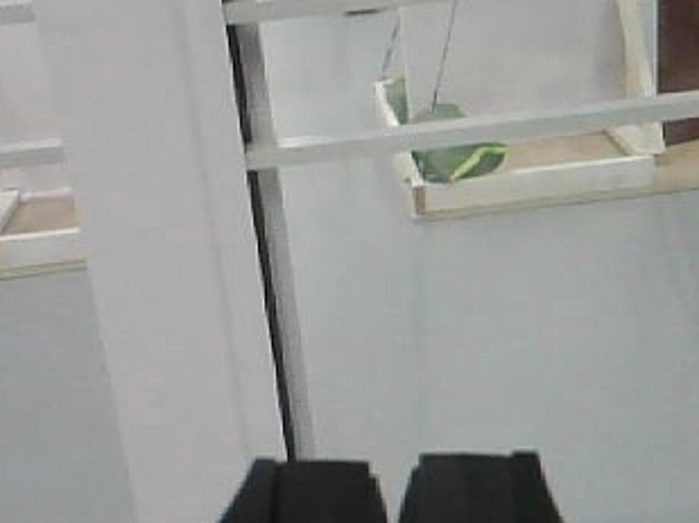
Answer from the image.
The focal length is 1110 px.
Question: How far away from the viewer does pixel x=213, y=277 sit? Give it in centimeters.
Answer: 51.3 centimeters.

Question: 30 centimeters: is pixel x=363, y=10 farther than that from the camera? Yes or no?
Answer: Yes.

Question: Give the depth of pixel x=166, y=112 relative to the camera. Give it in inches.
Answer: 19.1 inches.

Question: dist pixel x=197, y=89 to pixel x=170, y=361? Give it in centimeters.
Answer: 13.4 centimeters.

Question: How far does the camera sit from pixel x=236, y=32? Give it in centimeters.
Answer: 50.2 centimeters.

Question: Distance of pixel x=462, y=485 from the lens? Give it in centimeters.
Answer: 10.3 centimeters.

